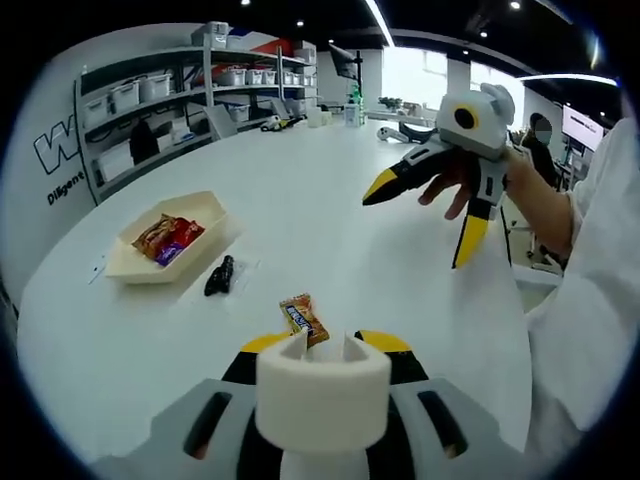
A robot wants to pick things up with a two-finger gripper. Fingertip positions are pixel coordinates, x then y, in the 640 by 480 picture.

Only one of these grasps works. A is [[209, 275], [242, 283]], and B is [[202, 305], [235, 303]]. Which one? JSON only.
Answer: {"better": "A", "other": "misses"}

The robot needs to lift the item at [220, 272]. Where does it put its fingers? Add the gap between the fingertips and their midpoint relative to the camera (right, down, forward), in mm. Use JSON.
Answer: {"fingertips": [[205, 277], [242, 275]], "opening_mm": 44, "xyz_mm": [-106, 39, 201]}

